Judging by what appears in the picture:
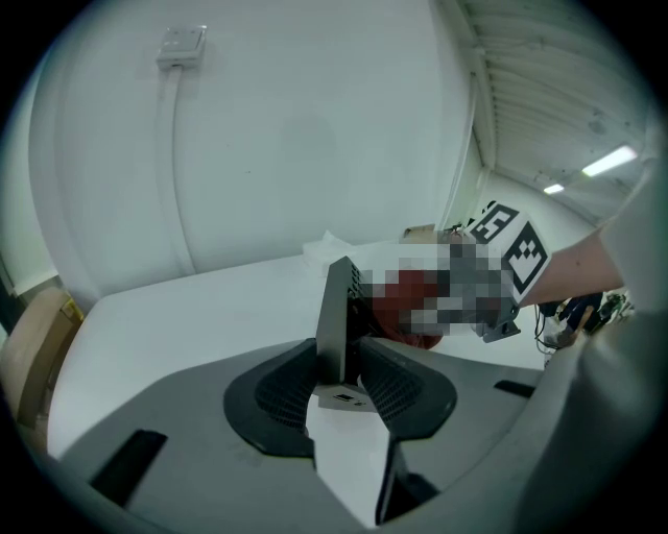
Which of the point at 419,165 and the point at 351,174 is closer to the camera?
the point at 351,174

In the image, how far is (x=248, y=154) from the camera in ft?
0.950

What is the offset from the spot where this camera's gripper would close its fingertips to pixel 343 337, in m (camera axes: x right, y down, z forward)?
(-0.002, -0.002, -0.005)

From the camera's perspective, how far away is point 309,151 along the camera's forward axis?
37.1cm

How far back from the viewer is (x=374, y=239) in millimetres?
761

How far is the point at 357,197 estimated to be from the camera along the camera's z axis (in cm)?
56.1

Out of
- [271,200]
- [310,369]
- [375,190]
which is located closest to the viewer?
[310,369]

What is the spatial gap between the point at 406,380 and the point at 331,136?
53.5cm

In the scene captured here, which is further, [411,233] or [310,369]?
[411,233]

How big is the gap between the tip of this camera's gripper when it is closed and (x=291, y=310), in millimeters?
176

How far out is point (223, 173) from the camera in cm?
27.7

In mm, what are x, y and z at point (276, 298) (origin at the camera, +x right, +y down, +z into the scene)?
(-110, 63, 277)

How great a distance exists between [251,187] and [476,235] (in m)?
0.439

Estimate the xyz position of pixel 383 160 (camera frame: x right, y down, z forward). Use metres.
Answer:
(0.192, -0.419, 0.546)

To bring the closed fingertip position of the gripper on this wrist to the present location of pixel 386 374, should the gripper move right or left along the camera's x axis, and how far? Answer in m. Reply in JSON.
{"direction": "right", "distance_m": 0.019}

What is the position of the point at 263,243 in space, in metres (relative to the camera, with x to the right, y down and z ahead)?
(-0.205, -0.061, 0.424)

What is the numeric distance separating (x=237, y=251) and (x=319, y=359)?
0.394m

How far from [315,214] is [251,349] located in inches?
16.25

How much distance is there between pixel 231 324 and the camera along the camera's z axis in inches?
8.49

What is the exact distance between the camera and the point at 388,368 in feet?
0.227

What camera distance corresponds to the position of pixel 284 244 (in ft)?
1.536

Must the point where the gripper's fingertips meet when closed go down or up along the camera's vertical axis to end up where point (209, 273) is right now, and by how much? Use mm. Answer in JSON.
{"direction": "up", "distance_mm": 33}

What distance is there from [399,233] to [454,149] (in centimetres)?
99.0

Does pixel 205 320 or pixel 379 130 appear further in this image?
pixel 379 130

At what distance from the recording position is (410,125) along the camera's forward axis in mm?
533

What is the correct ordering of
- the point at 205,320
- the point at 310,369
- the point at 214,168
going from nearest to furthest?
1. the point at 310,369
2. the point at 205,320
3. the point at 214,168

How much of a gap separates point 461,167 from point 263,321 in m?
1.908
